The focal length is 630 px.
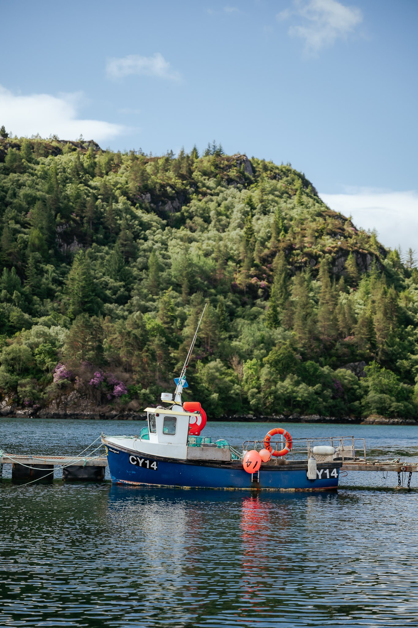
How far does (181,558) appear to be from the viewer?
2270 cm

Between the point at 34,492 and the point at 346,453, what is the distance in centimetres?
2093

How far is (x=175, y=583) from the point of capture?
19594 mm

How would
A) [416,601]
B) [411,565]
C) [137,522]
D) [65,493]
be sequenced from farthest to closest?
[65,493] → [137,522] → [411,565] → [416,601]

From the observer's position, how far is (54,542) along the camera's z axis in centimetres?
2445

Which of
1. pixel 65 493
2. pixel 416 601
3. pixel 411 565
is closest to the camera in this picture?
pixel 416 601

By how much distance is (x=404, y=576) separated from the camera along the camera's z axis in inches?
835

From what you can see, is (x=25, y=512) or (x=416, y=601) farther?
(x=25, y=512)

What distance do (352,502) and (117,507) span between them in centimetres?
1481

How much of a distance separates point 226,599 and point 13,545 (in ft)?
31.6

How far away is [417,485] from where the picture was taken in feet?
158

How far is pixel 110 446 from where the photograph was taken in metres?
38.3

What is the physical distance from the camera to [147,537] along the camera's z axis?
1034 inches

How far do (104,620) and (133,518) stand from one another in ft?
47.1

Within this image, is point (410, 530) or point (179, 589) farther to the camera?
point (410, 530)

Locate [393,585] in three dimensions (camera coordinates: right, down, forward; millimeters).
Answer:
(5951, 8715, 20172)

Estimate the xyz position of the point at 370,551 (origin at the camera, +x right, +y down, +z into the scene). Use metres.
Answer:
(6.44, 9.44, 24.98)

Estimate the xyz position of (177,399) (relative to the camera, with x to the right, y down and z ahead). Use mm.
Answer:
(-1983, 5328, 39031)

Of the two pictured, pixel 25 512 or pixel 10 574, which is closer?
pixel 10 574

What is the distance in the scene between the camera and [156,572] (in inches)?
819

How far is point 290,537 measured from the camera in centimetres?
2719

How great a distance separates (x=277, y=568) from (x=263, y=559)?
4.00 ft

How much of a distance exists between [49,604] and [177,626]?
3.77 meters
